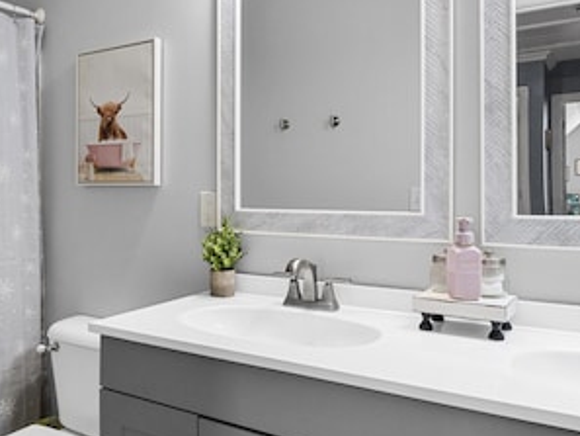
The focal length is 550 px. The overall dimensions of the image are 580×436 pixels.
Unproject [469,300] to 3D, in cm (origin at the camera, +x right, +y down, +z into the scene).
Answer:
(38, 17, 128)

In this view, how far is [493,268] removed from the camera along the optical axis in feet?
4.27

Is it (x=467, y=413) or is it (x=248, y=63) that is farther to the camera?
(x=248, y=63)

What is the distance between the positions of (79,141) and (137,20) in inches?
20.0

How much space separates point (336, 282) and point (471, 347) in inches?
17.5

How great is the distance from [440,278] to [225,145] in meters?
0.74

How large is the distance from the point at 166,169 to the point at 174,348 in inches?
31.3

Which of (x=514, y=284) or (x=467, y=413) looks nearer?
(x=467, y=413)

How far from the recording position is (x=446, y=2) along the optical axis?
1411 mm

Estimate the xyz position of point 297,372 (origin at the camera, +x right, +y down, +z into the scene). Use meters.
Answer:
(0.01, 0.28, 1.05)

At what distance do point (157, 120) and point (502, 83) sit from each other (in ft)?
3.42

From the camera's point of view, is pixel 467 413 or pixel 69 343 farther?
pixel 69 343

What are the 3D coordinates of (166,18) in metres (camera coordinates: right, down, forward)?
(-0.42, -0.67, 1.79)

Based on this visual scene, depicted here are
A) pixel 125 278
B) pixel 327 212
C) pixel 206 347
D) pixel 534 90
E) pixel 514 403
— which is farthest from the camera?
pixel 125 278

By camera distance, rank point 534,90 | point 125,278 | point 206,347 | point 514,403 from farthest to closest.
point 125,278 > point 534,90 > point 206,347 > point 514,403

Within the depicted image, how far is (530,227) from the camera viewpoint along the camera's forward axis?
1.36 metres

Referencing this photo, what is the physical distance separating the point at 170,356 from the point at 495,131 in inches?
36.0

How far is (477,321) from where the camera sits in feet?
4.21

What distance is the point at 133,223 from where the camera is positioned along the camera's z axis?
1908 mm

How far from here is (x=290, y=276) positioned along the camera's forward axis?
62.5 inches

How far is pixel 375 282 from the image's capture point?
153 centimetres

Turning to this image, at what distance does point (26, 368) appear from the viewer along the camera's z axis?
2070 millimetres

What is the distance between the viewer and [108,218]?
1.96m
